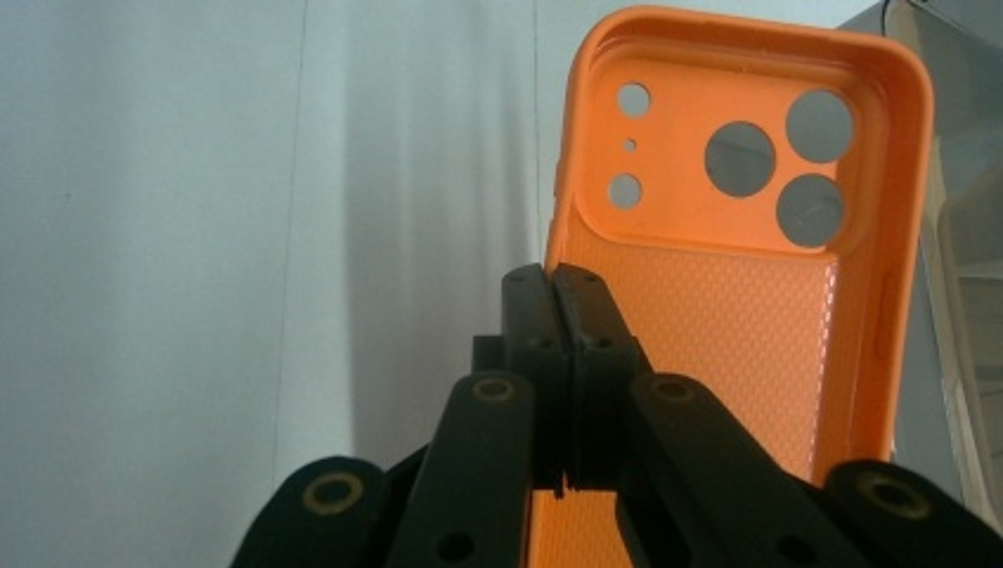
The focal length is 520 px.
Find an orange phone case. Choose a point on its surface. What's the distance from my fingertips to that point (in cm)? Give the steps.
Where the fingertips would meet: at (541, 313), depth ≈ 11.2 cm
Orange phone case: at (760, 287), depth ≈ 9.9 cm
Ahead = object depth − fingertip depth = 9.9 − 11.2 = -1.3 cm
Right of the fingertips ≈ 4.1 cm
Down from the fingertips ≈ -0.6 cm
Total distance = √(ahead² + right² + down²) = √((-1.3)² + 4.1² + (-0.6)²) = 4.3 cm
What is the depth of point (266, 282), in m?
0.158
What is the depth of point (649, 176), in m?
0.096
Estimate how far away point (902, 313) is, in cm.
9.1
